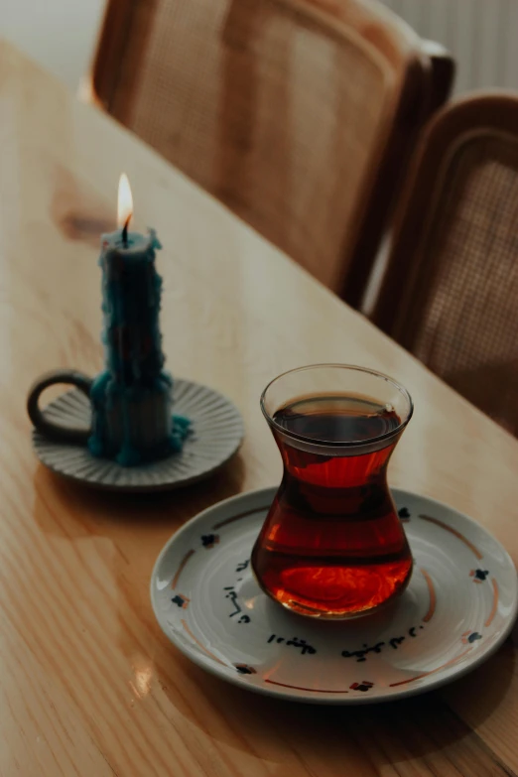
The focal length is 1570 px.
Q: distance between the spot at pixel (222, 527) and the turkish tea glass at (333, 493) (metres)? About 0.072 metres.
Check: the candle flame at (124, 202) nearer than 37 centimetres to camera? No.
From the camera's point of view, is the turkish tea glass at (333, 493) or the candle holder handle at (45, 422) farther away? The candle holder handle.
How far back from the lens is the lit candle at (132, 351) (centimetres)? About 68.4 centimetres.
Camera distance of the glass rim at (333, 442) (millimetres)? About 579 millimetres.
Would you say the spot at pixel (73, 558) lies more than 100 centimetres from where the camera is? No.
